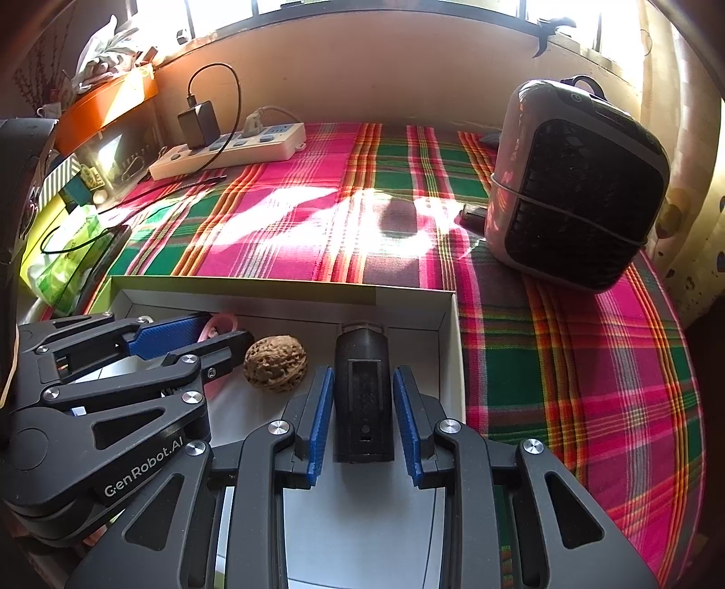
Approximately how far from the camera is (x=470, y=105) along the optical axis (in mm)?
324

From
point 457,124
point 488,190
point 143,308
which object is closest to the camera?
point 143,308

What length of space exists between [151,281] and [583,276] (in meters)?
0.291

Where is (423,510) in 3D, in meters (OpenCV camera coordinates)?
(0.029, 0.094, 0.099)

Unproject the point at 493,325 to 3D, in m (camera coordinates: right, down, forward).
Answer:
(0.081, 0.013, 0.155)

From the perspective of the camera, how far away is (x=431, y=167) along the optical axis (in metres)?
0.271

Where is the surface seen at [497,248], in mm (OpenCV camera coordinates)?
(92, -37, 169)

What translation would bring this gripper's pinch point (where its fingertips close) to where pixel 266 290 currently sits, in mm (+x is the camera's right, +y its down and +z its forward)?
(-50, -44, 12)

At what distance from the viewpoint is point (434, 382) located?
135 millimetres

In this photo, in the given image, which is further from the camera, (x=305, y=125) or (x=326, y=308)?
(x=305, y=125)

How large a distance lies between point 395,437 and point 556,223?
0.148 metres

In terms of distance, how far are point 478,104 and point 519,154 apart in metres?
0.317

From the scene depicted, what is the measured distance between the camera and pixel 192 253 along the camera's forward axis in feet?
0.674

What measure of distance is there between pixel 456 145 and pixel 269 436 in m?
0.381

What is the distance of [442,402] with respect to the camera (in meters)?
0.122

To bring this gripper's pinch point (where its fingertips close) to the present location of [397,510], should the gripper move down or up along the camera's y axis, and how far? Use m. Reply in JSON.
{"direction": "down", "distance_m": 0.057}

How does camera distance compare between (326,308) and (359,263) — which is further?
(359,263)

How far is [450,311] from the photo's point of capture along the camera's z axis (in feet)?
0.419

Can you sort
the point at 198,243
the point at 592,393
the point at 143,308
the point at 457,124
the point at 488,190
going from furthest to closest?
the point at 457,124, the point at 488,190, the point at 198,243, the point at 143,308, the point at 592,393

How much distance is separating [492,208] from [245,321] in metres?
0.173

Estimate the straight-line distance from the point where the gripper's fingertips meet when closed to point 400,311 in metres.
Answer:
0.040

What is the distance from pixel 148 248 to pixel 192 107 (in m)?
0.228

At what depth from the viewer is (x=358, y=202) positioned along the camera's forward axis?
0.752 feet

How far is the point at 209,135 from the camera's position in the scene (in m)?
0.303

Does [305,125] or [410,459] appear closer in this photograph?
[410,459]

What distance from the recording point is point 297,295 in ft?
0.465

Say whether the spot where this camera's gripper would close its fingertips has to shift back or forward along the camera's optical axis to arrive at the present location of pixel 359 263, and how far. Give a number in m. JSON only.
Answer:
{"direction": "forward", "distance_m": 0.059}
